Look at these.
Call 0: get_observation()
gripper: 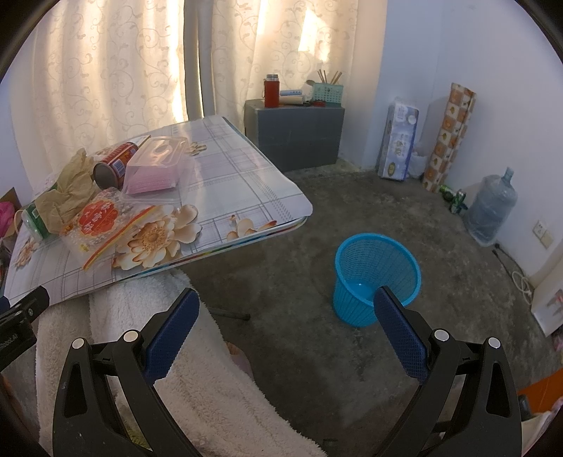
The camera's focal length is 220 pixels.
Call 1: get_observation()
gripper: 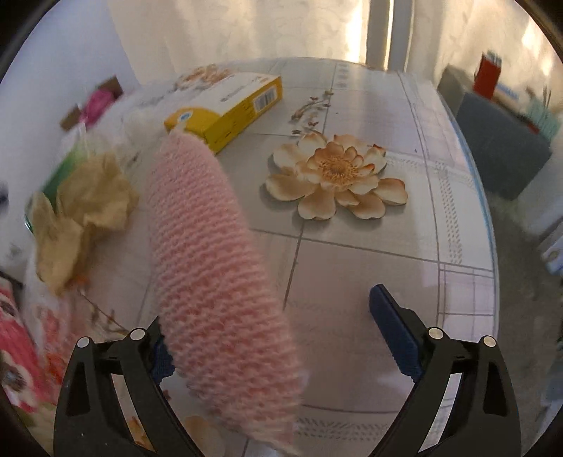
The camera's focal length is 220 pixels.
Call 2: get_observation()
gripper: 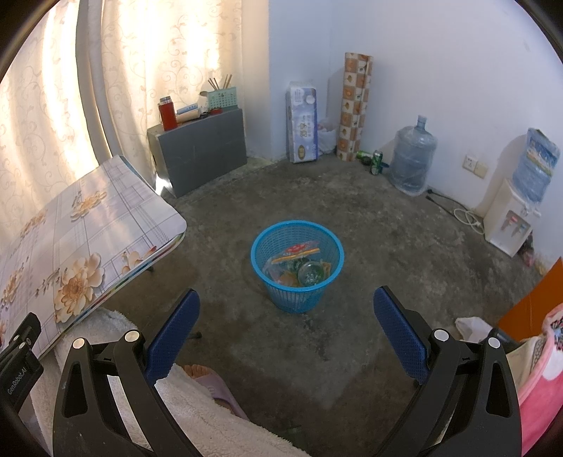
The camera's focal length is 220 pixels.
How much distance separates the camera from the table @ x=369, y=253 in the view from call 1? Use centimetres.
12.8 centimetres
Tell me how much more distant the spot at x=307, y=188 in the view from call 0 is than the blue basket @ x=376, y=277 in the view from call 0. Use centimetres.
49.3 centimetres
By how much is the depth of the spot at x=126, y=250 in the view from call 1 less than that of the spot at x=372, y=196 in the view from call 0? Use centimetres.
101.4 centimetres
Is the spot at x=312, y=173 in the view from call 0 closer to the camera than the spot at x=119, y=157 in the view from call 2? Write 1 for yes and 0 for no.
0
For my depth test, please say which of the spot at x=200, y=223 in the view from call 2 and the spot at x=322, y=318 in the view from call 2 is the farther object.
the spot at x=200, y=223 in the view from call 2
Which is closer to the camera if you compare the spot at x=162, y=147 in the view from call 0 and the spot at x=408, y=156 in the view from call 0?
the spot at x=162, y=147 in the view from call 0
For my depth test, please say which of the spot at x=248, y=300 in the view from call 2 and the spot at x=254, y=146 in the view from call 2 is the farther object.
the spot at x=254, y=146 in the view from call 2
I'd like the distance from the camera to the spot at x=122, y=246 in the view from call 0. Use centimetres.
21.3 centimetres
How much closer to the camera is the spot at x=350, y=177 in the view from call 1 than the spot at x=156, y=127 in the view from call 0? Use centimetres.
77.8 centimetres
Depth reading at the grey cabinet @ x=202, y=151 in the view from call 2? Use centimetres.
111.2 centimetres
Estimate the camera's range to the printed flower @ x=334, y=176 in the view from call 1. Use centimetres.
15.6 centimetres
